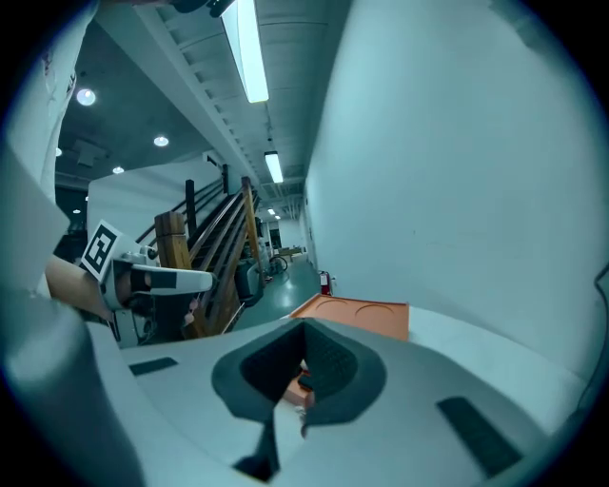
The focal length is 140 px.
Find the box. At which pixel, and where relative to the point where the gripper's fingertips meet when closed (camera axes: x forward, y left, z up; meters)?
(356,315), offset (0.184, -0.118, -0.101)

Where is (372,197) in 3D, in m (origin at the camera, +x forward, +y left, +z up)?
(0.658, -0.330, 0.243)

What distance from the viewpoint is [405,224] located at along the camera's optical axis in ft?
1.517

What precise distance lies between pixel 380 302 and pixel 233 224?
89.18 inches

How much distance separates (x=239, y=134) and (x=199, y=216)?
2214 millimetres

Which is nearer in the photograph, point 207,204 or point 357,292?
point 357,292

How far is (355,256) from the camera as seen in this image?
990mm

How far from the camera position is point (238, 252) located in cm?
215.5

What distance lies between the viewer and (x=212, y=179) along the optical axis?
3.703 metres

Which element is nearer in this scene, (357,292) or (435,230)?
(435,230)

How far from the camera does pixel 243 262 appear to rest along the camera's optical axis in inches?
84.56

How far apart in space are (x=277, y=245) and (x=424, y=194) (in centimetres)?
421.1

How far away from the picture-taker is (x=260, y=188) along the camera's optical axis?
343.6 cm

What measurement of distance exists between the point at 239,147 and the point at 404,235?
2573 mm

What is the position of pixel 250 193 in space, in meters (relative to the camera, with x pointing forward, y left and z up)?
(2.733, 1.140, 1.078)

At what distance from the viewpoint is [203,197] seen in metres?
3.005

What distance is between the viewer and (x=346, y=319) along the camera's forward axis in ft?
0.932

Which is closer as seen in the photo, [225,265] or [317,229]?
[225,265]
